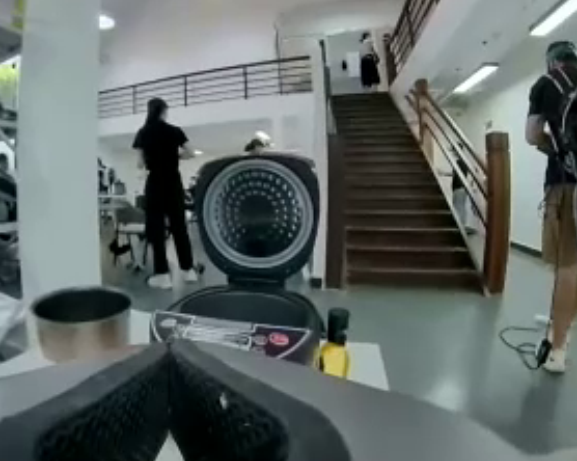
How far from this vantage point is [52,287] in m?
0.89

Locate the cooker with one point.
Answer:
(243, 322)

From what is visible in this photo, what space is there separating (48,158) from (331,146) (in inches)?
88.06

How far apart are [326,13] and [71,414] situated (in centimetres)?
703.4

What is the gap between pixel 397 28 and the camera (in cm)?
503.0

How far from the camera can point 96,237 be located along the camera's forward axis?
109.3 cm

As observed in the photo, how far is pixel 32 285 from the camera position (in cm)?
89.3

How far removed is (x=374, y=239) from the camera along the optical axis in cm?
324.2

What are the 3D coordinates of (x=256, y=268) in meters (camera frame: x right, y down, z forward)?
(-0.066, 0.083, 0.680)

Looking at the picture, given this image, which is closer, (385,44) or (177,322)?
(177,322)

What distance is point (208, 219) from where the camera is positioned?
2.194 feet

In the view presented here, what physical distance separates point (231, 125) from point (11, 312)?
227.59 inches

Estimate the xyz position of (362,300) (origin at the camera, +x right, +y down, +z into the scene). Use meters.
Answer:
(0.590, 0.545, 2.602)

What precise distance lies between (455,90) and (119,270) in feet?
16.79

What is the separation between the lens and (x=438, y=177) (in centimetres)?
389.0

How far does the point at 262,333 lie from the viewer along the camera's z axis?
396 millimetres

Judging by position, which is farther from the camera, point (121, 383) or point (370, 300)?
point (370, 300)

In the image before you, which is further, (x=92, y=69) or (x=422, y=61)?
(x=422, y=61)
